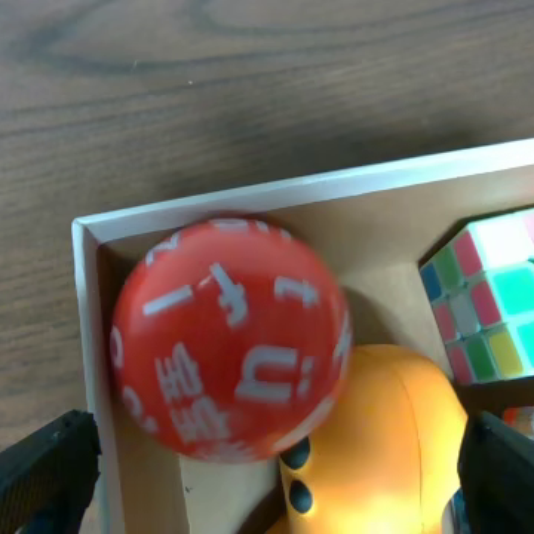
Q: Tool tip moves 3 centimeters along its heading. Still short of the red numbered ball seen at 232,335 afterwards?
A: nope
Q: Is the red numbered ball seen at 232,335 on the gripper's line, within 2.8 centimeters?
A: yep
